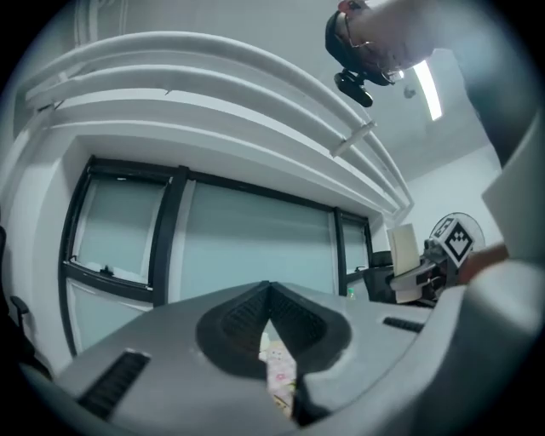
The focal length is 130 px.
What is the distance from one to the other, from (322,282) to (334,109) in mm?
1499

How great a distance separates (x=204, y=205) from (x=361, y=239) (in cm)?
226.0

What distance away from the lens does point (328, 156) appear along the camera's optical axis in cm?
104.5

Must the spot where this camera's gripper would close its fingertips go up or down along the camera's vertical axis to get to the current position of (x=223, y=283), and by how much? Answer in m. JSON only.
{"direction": "down", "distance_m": 0.409}

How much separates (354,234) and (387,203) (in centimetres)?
88.6

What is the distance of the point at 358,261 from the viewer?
169.1 cm

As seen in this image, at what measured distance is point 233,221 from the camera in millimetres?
977

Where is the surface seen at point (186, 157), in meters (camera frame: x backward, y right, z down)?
(-0.723, -0.579, -0.404)

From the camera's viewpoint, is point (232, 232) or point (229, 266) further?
point (232, 232)

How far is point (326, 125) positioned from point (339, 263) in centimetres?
139.1

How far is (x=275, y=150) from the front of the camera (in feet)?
3.062

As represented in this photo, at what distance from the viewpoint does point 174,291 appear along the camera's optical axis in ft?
2.116

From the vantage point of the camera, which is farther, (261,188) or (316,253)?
(316,253)

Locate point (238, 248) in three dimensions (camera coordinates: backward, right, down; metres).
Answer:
(-0.940, -0.259, 0.229)

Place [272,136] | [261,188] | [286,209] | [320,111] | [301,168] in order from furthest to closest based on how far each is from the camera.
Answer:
[286,209] → [261,188] → [301,168] → [272,136] → [320,111]

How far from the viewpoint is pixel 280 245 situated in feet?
3.660

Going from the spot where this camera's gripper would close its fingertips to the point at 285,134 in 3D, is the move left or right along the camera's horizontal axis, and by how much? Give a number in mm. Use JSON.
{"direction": "right", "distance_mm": 90}

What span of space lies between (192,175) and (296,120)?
0.844 m

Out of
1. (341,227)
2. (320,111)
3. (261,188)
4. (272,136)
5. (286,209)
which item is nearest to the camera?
(320,111)

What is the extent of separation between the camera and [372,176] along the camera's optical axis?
1236 millimetres

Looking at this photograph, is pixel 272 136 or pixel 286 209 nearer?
pixel 272 136

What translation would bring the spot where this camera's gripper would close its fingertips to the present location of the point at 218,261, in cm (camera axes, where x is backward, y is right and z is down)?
(-73.8, -39.0, 25.9)

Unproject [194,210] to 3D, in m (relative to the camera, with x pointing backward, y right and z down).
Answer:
(-0.858, -0.569, -0.053)

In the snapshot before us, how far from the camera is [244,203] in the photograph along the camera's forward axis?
1.062 m

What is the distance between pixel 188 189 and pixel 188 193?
34 millimetres

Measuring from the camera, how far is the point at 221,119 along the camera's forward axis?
69.0 cm

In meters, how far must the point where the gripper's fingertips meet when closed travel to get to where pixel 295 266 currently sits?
1.115
